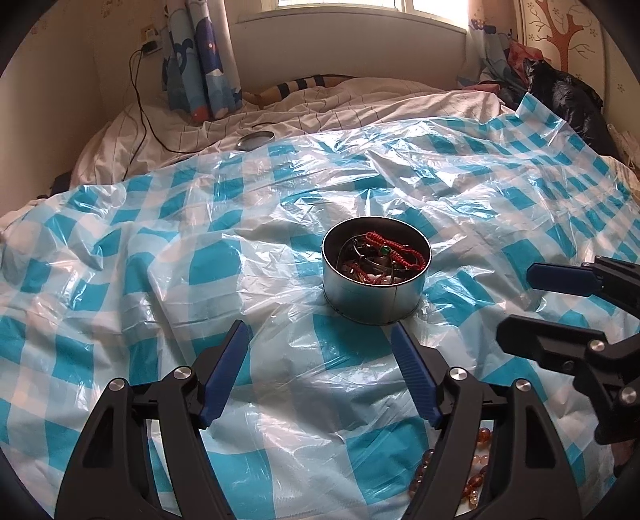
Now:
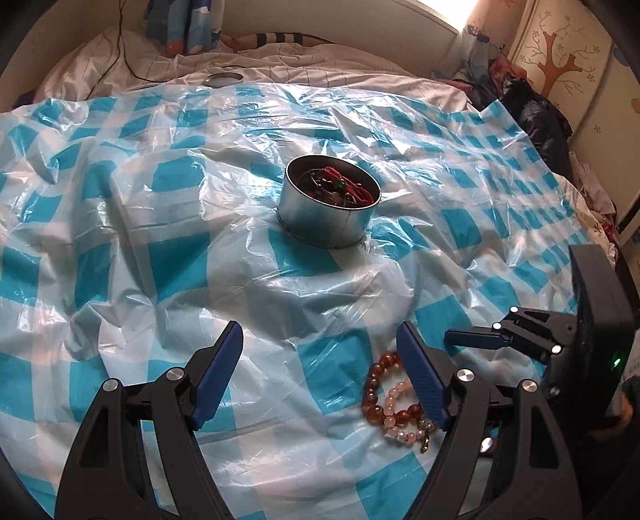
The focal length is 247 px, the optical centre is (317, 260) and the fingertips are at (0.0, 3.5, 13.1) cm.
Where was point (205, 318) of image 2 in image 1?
[252, 414]
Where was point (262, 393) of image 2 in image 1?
[304, 489]
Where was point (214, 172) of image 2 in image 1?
[251, 254]
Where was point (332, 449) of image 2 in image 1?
out of view
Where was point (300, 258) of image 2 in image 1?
[348, 344]
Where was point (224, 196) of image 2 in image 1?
[263, 282]
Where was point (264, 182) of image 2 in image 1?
[306, 255]
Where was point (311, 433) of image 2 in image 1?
out of view
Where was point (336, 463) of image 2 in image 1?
out of view
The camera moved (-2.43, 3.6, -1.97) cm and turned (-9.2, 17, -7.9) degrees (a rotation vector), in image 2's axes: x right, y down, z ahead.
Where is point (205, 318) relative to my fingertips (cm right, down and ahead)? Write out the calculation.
Same point in image 1: (252, 414)
Lens distortion: too large to triangulate
Depth ≈ 16.4 cm
Right of the camera ≈ -8.2 cm
Down from the camera ≈ 4.2 cm
From the fingertips = (right, down, depth) - fingertips = (-8.2, 4.2, 16.4) - (0.0, 3.5, 13.1) = (-8.2, 0.7, 3.3) cm
If I closed now, would that point be between the fingertips? no
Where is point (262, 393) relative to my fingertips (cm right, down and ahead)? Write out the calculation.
Same point in image 1: (304, 489)
Lens distortion: too large to triangulate
Depth ≈ 13.4 cm
Right of the camera ≈ -3.4 cm
Down from the camera ≈ 8.2 cm
From the fingertips = (right, down, depth) - fingertips = (-3.4, 8.2, 13.4) - (0.0, 3.5, 13.1) = (-3.4, 4.7, 0.3) cm
If I closed now, would that point be between the fingertips? no
